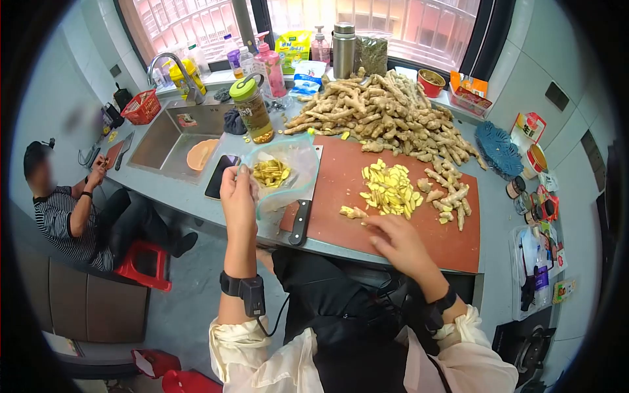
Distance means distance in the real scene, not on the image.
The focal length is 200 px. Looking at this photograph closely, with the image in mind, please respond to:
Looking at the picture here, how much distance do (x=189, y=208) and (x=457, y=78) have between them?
43.66 inches

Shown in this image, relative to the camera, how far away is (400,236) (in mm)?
320

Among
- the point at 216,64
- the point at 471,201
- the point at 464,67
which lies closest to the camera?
the point at 471,201

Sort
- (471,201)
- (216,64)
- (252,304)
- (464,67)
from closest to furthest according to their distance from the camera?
(252,304) → (471,201) → (464,67) → (216,64)

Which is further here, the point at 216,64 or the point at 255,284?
the point at 216,64

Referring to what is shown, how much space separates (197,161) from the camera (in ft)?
2.698

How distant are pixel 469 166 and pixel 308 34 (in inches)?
30.84

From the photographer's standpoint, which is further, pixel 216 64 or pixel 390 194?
pixel 216 64

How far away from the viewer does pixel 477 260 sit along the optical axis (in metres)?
0.381

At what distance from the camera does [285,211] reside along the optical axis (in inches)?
19.22

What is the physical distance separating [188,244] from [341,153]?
1.283 meters

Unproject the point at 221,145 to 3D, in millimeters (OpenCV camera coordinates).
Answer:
(-322, -157, 619)

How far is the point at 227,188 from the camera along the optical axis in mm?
304

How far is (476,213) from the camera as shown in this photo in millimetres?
433

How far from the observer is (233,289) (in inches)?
10.91

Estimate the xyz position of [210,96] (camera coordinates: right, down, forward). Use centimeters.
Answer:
(-49.6, -45.3, 78.2)

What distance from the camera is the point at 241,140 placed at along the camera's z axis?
0.617 meters

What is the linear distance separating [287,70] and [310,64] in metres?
0.097

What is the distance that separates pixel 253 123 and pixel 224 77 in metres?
0.496

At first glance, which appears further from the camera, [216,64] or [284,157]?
[216,64]

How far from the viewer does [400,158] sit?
0.530m

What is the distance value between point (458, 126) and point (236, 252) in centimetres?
83.8

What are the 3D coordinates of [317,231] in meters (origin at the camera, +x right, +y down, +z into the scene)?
(0.004, 0.092, 0.459)
